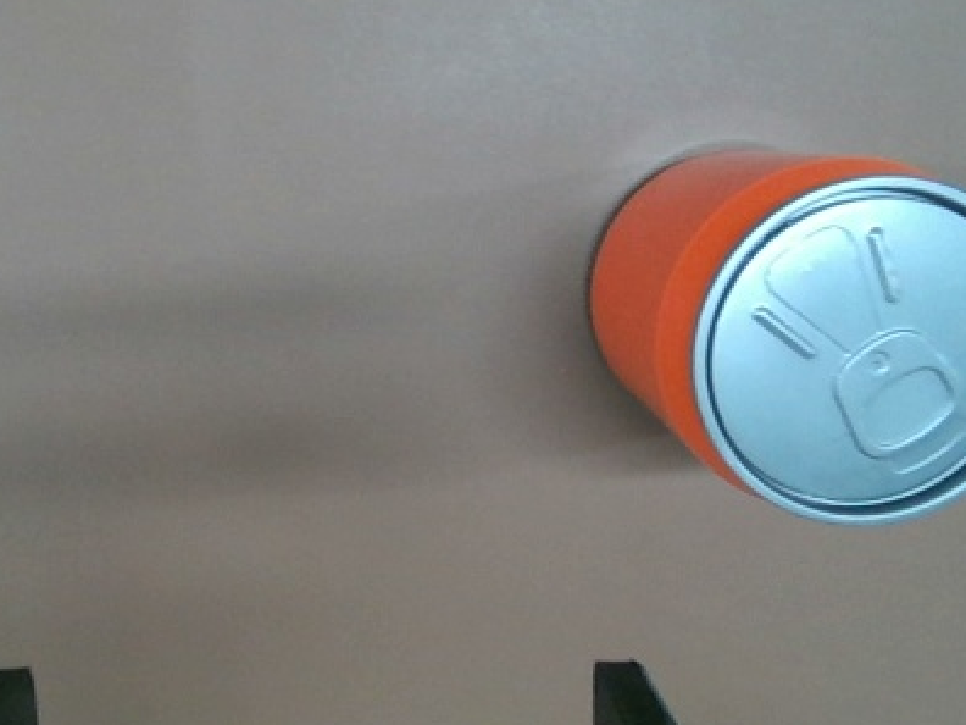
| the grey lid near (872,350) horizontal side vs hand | Right. |
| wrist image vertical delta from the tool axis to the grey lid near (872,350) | 0.021 meters up. |
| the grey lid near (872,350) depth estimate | 0.431 meters. |
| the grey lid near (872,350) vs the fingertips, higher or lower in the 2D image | Higher. |
